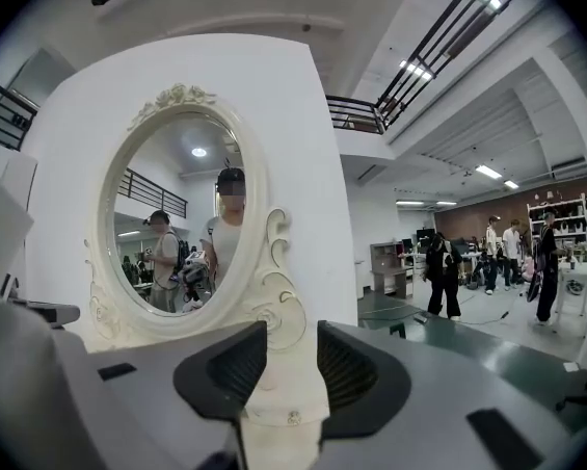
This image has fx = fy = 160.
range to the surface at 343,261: 14.9 in
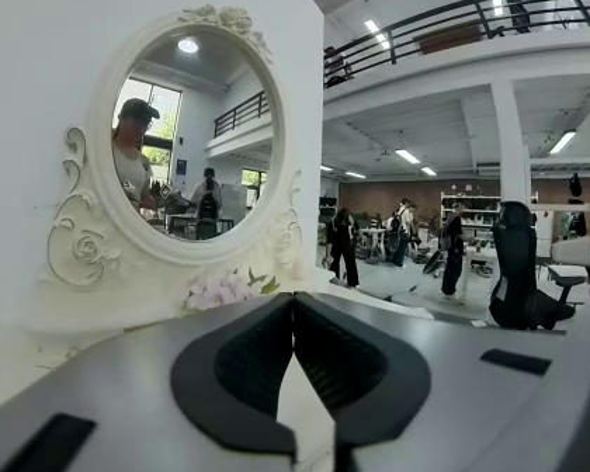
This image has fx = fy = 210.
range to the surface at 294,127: 24.6 in
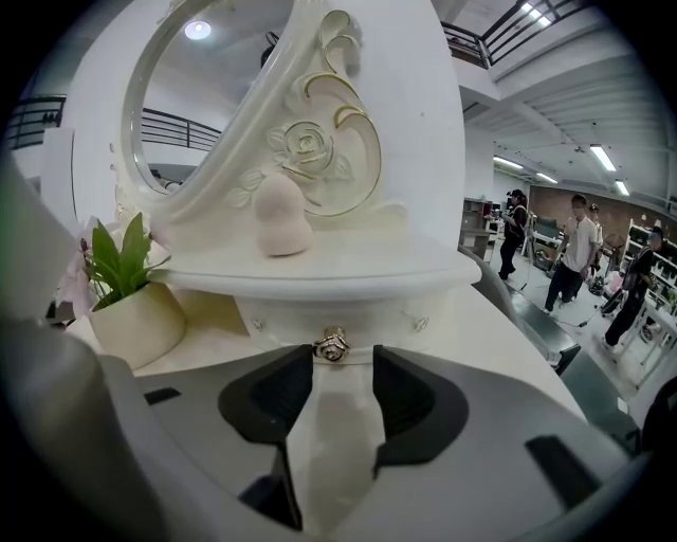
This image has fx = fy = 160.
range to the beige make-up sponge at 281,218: 3.9 in
